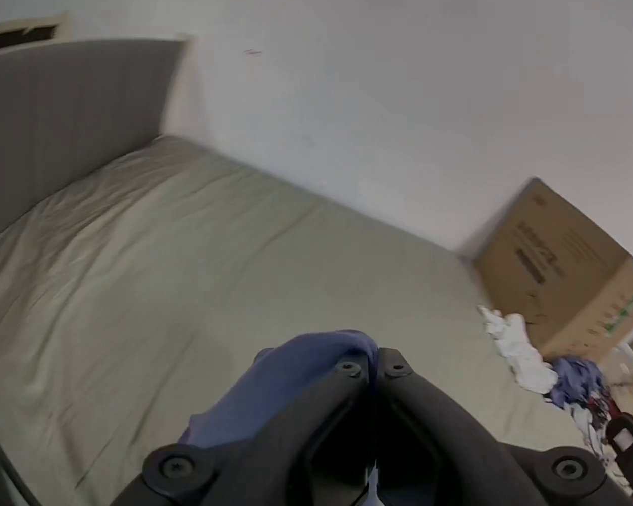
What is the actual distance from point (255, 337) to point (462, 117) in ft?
3.25

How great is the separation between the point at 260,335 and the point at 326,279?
25.8cm

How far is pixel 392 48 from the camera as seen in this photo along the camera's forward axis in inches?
30.82

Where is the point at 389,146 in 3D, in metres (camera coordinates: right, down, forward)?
(0.266, -0.400, 0.990)

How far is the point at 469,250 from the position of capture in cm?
120.9

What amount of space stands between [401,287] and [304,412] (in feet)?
2.64

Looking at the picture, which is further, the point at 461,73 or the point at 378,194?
the point at 378,194

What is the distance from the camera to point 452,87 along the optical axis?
32.19 inches

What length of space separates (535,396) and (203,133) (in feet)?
4.94

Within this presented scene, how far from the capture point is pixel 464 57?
746mm

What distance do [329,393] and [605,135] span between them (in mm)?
1553

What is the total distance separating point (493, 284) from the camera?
1.04m

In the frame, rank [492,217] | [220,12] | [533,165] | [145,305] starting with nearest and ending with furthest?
[145,305]
[220,12]
[533,165]
[492,217]

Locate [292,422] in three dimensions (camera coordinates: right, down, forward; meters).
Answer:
(-0.008, 0.045, 0.068)

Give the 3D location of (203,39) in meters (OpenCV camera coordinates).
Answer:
(-0.476, -0.776, 0.832)

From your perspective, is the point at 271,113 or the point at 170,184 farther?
the point at 271,113

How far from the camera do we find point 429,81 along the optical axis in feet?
2.71

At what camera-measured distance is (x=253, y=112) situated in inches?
38.67

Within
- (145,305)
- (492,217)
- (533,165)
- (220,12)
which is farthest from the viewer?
(492,217)

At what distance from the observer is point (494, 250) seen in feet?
3.63

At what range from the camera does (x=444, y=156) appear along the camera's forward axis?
3.209 feet

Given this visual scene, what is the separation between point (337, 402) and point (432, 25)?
1.10m

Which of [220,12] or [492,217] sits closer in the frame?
[220,12]
